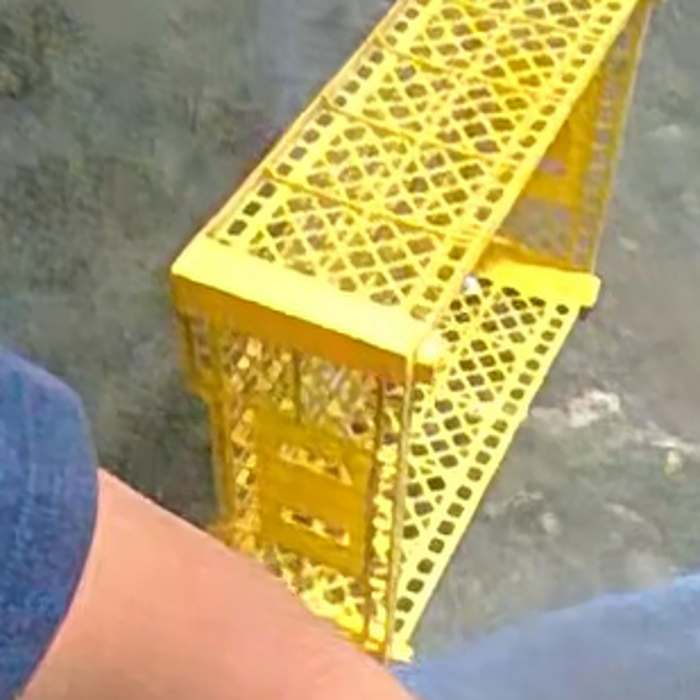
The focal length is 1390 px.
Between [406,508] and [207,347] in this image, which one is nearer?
[207,347]

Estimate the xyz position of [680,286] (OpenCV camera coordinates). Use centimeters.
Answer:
(32.6, -6.3, 135.5)

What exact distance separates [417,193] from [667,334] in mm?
685

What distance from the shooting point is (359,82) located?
2.721 ft

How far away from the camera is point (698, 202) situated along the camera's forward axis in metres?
1.308

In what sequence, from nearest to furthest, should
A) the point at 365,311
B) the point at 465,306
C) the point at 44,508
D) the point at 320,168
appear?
1. the point at 44,508
2. the point at 365,311
3. the point at 320,168
4. the point at 465,306

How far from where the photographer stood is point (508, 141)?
80.5 cm

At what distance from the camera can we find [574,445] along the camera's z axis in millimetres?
1042

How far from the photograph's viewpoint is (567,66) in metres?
0.861

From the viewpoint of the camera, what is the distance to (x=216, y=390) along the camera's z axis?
0.783m

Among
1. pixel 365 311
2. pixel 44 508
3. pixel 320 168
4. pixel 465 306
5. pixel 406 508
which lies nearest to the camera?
pixel 44 508

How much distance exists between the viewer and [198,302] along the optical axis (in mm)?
722

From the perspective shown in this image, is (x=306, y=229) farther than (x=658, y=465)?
No

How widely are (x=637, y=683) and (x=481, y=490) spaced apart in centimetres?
62.4

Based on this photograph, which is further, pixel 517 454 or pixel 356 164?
pixel 517 454

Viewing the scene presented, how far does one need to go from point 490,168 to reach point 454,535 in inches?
11.79

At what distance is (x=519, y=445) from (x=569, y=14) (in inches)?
12.69

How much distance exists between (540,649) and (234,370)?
0.385 meters

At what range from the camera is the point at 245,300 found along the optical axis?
2.338 feet

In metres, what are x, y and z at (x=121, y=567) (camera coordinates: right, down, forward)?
(-0.054, 0.052, 0.331)

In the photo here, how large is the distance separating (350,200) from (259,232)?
0.183 feet

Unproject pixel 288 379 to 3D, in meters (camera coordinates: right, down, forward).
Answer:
(-0.032, 0.016, 0.748)

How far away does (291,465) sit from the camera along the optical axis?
0.817 m
